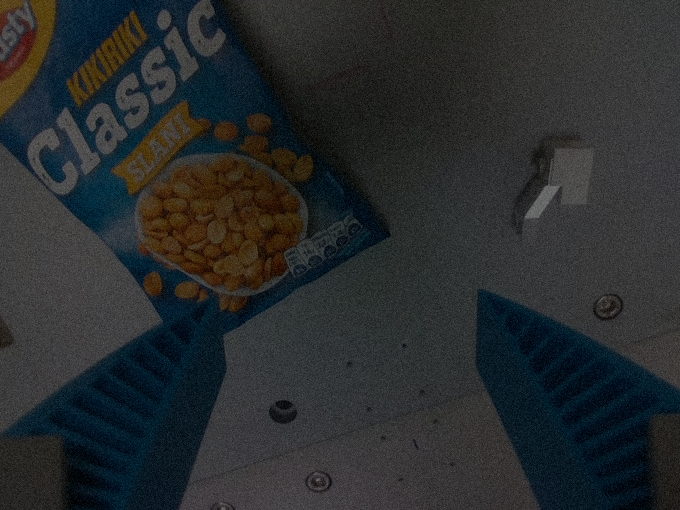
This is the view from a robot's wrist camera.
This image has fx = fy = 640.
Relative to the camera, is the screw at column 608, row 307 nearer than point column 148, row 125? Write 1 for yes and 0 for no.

0

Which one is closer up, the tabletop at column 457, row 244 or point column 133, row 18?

point column 133, row 18

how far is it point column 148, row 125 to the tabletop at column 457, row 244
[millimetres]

180

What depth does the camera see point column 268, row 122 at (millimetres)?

303

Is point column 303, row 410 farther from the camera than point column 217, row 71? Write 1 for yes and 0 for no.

1

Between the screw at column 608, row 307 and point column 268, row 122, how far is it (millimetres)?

233

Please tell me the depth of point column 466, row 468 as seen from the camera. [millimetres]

438

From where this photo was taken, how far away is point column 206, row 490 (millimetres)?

445

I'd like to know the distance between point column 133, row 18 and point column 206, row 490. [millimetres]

307

